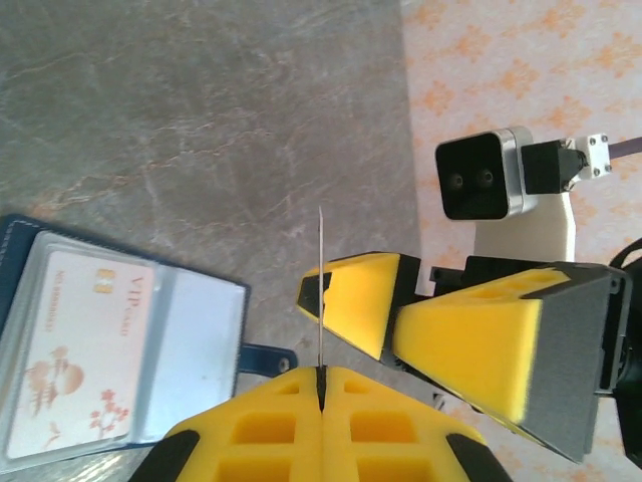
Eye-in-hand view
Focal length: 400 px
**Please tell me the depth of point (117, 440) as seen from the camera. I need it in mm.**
197 mm

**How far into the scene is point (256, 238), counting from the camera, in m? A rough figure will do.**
0.31 m

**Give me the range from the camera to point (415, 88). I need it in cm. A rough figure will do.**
68 cm

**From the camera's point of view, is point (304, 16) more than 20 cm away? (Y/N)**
Y

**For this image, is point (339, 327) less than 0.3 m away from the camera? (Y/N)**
Y

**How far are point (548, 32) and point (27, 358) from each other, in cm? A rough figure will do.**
71 cm

